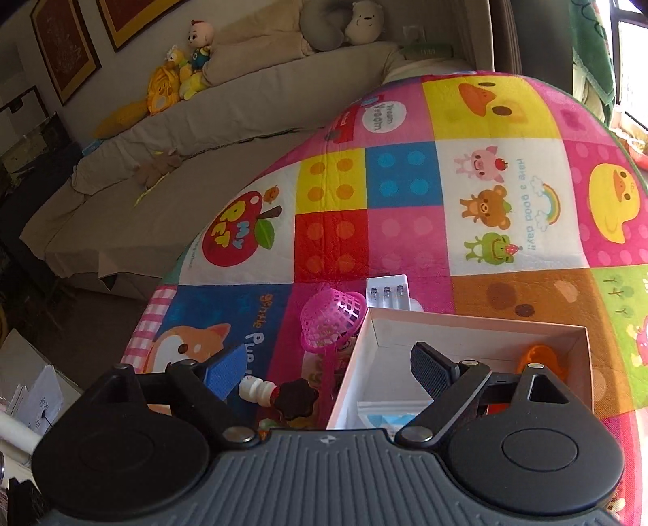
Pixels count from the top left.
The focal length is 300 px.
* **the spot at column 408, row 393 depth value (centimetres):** 23.2
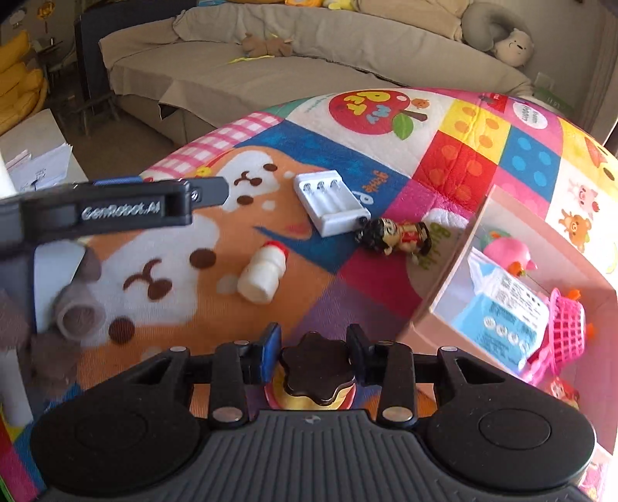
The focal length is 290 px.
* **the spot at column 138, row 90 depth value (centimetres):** 112.2
